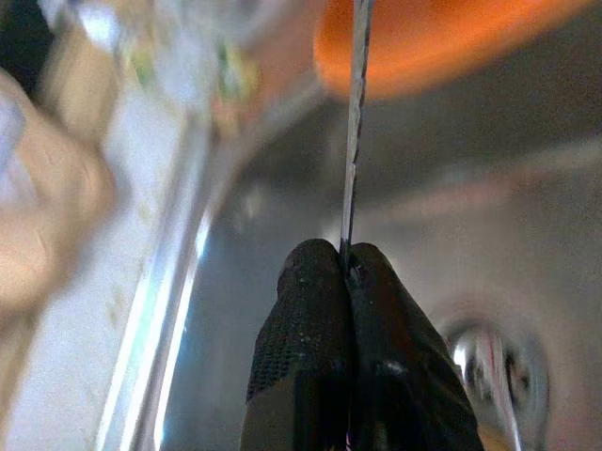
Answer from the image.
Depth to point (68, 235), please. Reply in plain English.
The depth at point (68, 235) is 382 millimetres.
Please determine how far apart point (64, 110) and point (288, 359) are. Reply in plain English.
Between point (64, 110) and point (288, 359), the distance is 464 millimetres.
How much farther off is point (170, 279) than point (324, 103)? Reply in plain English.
The offset in depth of point (170, 279) relative to point (324, 103) is 129 millimetres.
